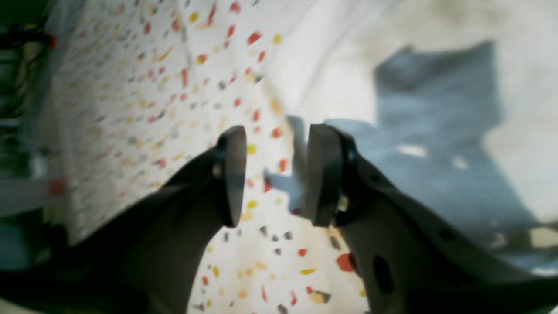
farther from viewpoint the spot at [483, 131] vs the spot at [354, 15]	The spot at [354, 15]
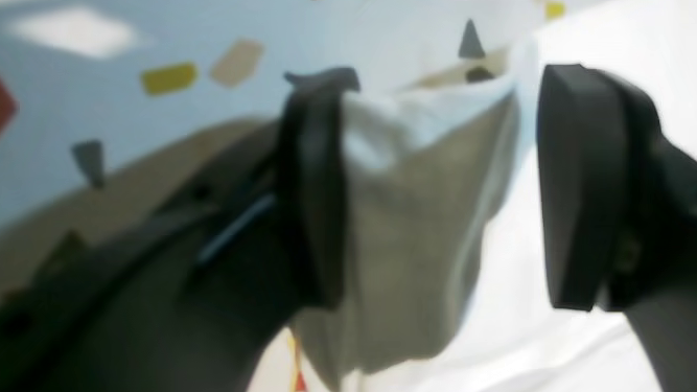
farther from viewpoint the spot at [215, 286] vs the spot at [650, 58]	The spot at [650, 58]
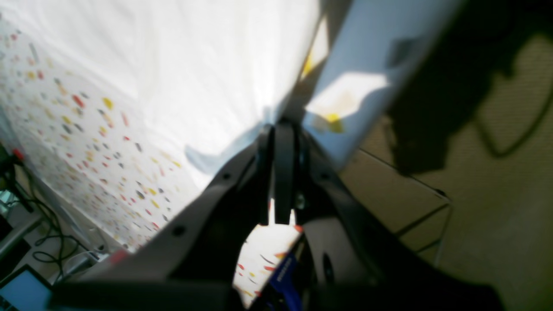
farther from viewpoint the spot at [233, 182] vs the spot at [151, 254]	The spot at [233, 182]
